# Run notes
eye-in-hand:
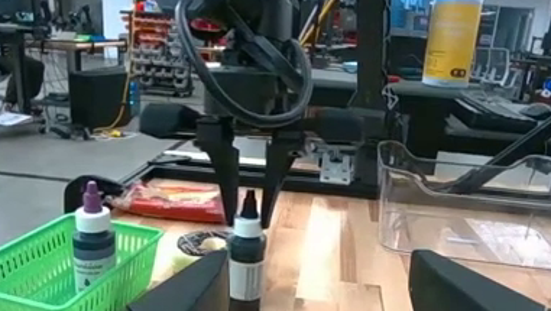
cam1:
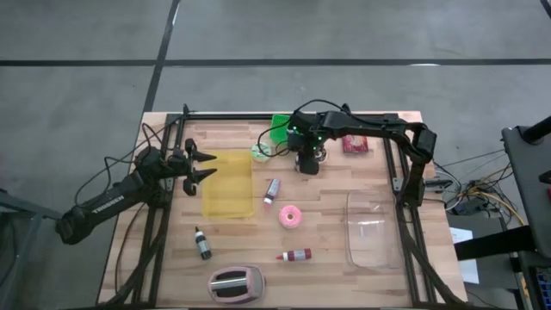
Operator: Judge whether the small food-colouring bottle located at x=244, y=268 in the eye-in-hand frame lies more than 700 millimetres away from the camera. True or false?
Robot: False.
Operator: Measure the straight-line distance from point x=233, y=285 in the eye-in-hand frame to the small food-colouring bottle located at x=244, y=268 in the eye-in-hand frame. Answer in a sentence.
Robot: Going straight from point x=233, y=285 in the eye-in-hand frame to the small food-colouring bottle located at x=244, y=268 in the eye-in-hand frame covers 21 millimetres.
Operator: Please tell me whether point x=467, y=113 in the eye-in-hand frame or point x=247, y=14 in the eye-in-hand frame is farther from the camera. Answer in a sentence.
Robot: Of point x=467, y=113 in the eye-in-hand frame and point x=247, y=14 in the eye-in-hand frame, the camera is farther from point x=467, y=113 in the eye-in-hand frame.
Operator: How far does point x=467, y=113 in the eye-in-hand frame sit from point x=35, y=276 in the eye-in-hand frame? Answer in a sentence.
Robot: From point x=35, y=276 in the eye-in-hand frame to point x=467, y=113 in the eye-in-hand frame it is 971 millimetres.
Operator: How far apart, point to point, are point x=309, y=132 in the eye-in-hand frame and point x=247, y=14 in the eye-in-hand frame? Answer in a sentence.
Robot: The Euclidean distance from point x=309, y=132 in the eye-in-hand frame to point x=247, y=14 in the eye-in-hand frame measures 104 millimetres.
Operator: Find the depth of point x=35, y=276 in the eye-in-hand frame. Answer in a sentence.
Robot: Relative to the camera, point x=35, y=276 in the eye-in-hand frame sits at a depth of 442 millimetres.
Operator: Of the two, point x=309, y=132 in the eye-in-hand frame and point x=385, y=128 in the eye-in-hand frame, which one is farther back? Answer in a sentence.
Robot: As for point x=309, y=132 in the eye-in-hand frame and point x=385, y=128 in the eye-in-hand frame, the farther away is point x=385, y=128 in the eye-in-hand frame.
